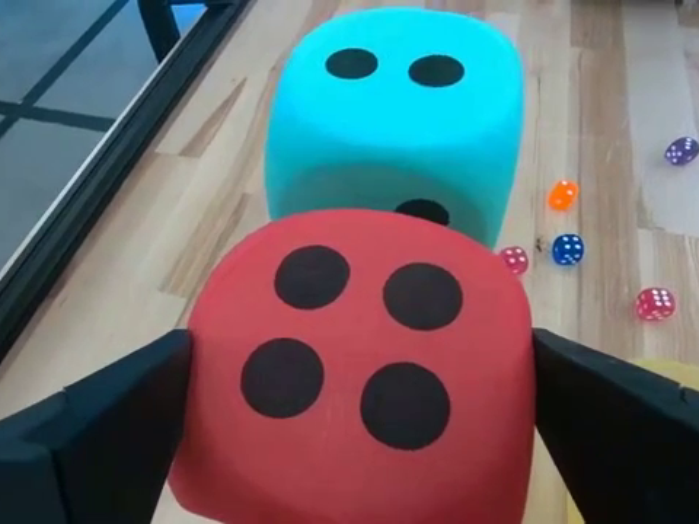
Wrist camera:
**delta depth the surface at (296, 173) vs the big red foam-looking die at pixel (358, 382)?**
44 millimeters.

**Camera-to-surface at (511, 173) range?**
136 millimeters.

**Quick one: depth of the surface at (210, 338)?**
96 millimeters.

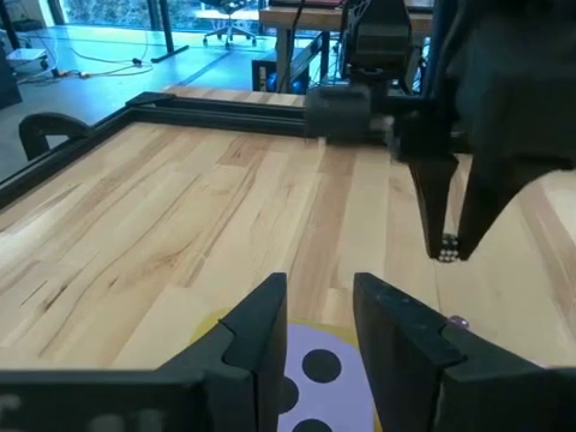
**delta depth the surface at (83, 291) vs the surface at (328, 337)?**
136 millimeters.

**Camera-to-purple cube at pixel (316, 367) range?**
167 millimeters.

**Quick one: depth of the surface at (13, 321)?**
290 millimeters.

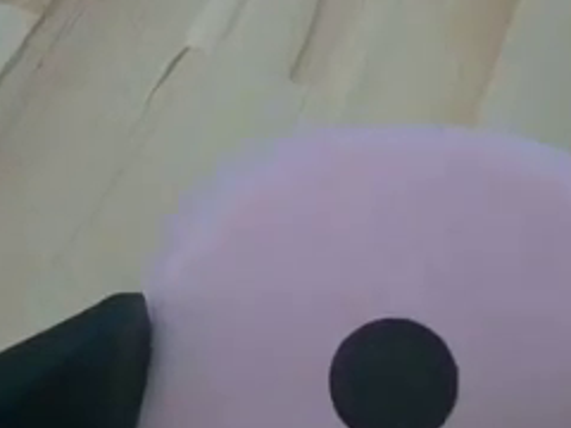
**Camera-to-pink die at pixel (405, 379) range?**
94 millimeters.

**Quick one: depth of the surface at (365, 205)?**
100 millimeters.

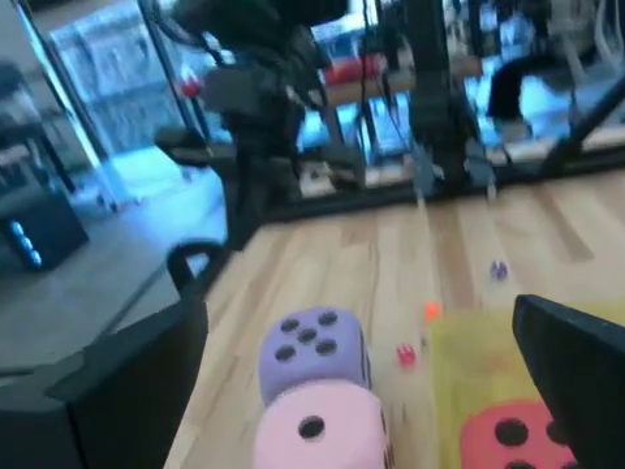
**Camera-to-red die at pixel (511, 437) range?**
220 millimeters.

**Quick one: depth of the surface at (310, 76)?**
376 millimeters.

